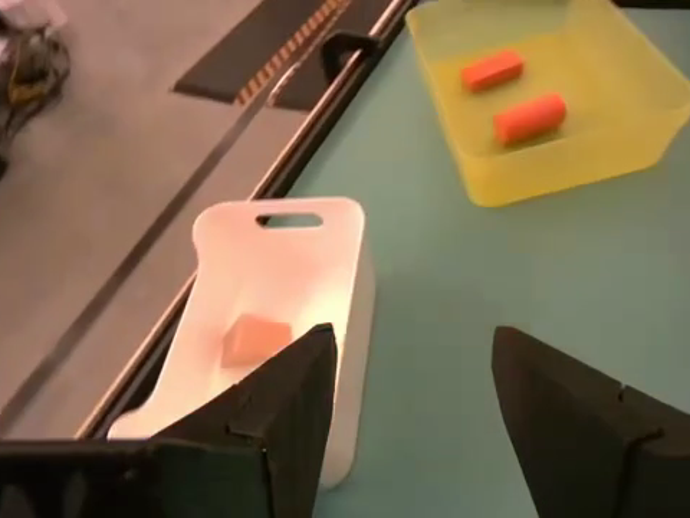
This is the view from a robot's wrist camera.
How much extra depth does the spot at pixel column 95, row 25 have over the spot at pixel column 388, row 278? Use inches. 107.2 inches
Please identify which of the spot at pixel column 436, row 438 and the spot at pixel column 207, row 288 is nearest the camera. the spot at pixel column 436, row 438
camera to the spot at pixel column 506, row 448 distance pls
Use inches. 11.5 inches
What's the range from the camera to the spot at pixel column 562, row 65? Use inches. 19.1 inches
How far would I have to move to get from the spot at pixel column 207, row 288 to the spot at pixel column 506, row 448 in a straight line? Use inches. 9.8 inches
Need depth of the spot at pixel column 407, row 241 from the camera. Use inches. 16.1 inches
